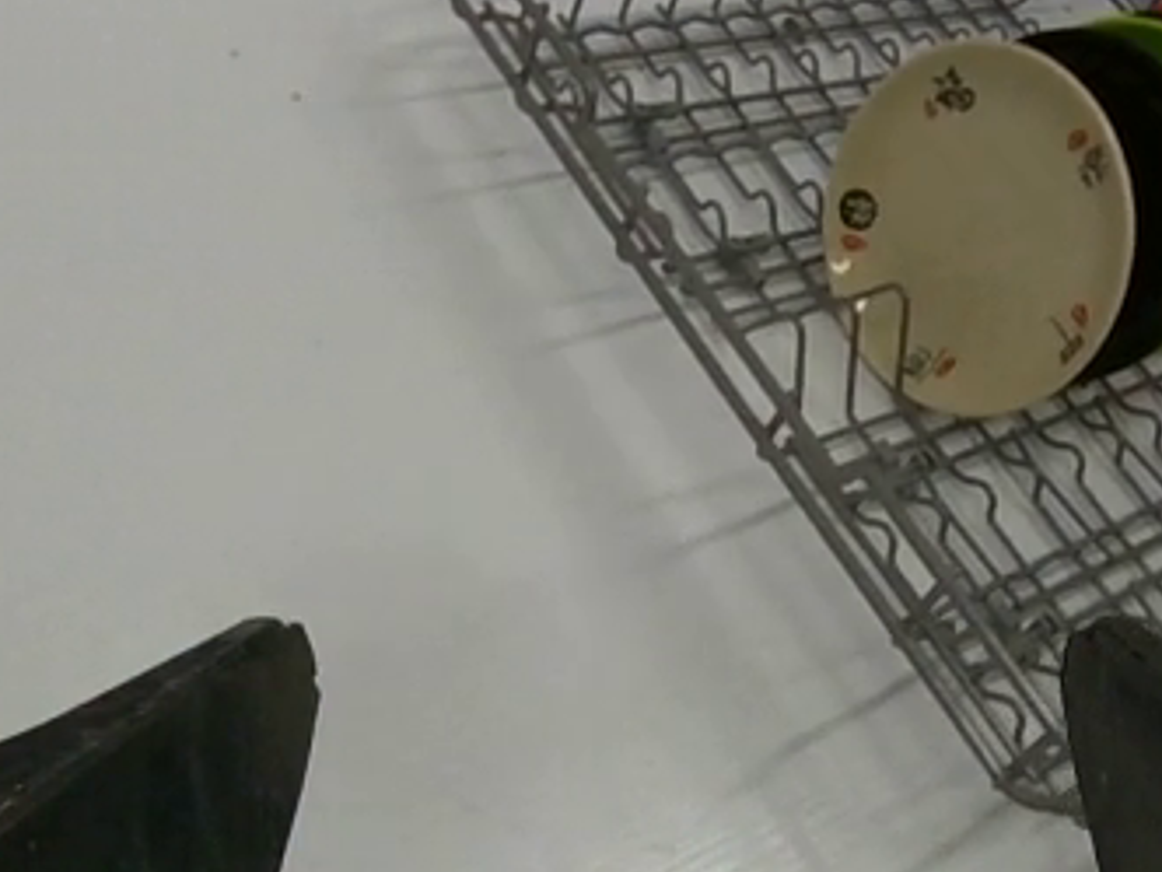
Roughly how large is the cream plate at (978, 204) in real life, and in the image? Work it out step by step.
True span: about 14.7 cm
Opposite edges: (978, 43), (978, 414)
Span in the image = 414 - 43 = 371 px
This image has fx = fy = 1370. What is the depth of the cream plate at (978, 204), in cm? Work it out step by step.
Distance from the camera = focal length * true span / span in the image = 1370 * 14.7 / 371 = 54.3 cm
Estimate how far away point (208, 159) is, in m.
0.54
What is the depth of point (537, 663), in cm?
46.4
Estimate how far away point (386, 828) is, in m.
0.41
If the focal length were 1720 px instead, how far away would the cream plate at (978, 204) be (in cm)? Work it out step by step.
Distance from the camera = focal length * true span / span in the image = 1720 * 14.7 / 371 = 68.2 cm
